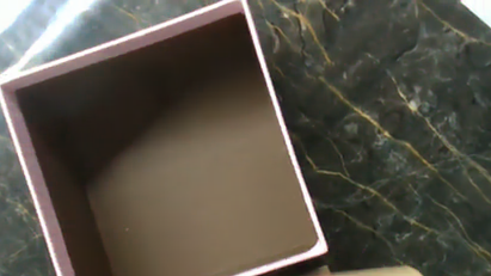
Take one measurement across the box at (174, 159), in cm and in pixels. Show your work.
True size ≈ 15.8 cm
Edge pixels: (36, 205), (283, 124)
Size in pixels = √((283 − 36)² + (205 − 124)²) = 260 px
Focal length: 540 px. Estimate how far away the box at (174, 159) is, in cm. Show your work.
Distance = focal length × true size ÷ size in pixels = 540 × 15.8 ÷ 260 = 32.8 cm
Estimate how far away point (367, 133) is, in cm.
35.7
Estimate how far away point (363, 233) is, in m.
0.359
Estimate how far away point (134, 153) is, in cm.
36.2
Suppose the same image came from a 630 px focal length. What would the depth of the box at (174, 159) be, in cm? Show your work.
Distance = focal length × true size ÷ size in pixels = 630 × 15.8 ÷ 260 = 38.3 cm
